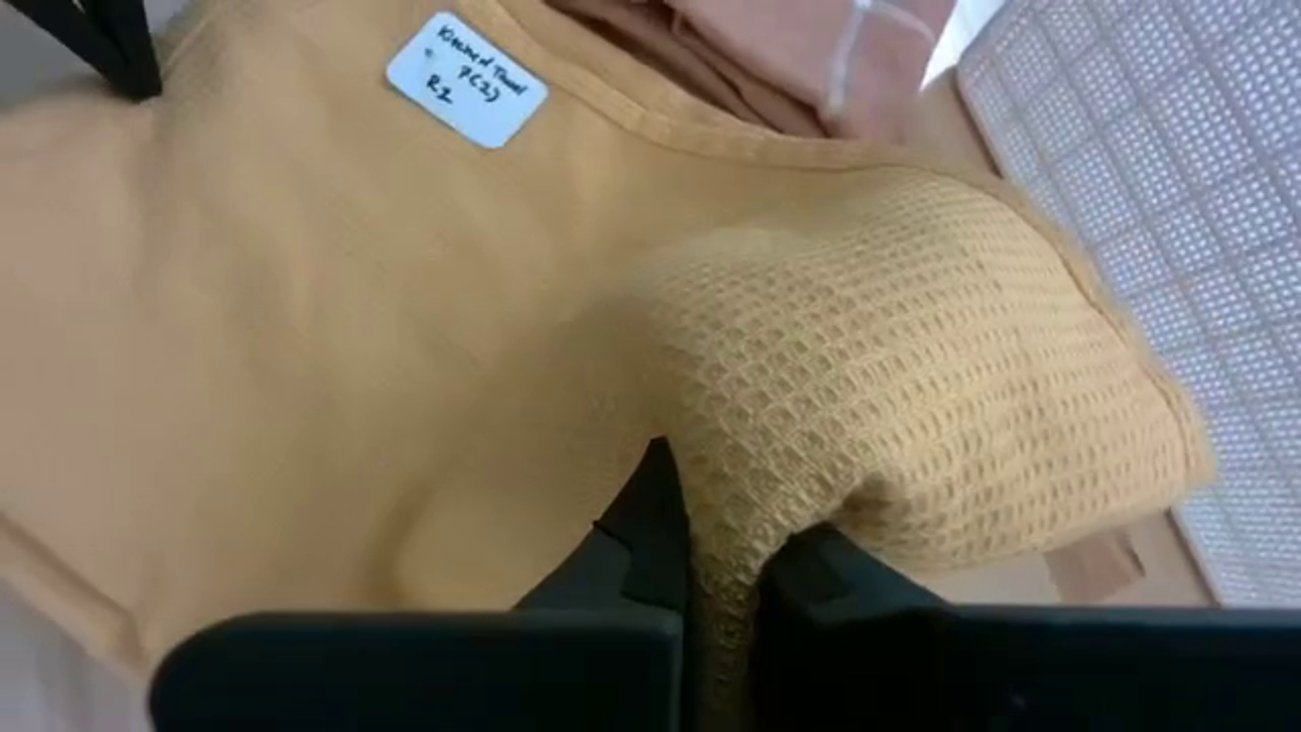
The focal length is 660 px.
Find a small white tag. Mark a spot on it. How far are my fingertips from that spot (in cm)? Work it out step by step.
Where the fingertips would meet: at (711, 480), depth ≈ 10.9 cm
Small white tag: at (458, 78), depth ≈ 24.2 cm
Ahead = object depth − fingertip depth = 24.2 − 10.9 = 13.3 cm
Right of the fingertips ≈ -8.0 cm
Down from the fingertips ≈ -12.5 cm
Total distance = √(ahead² + right² + down²) = √(13.3² + (-8.0)² + (-12.5)²) = 19.9 cm
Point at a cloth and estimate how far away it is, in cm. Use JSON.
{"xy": [336, 399], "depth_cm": 20.5}
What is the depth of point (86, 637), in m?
0.174
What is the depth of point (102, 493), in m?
0.183
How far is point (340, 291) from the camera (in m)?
0.213
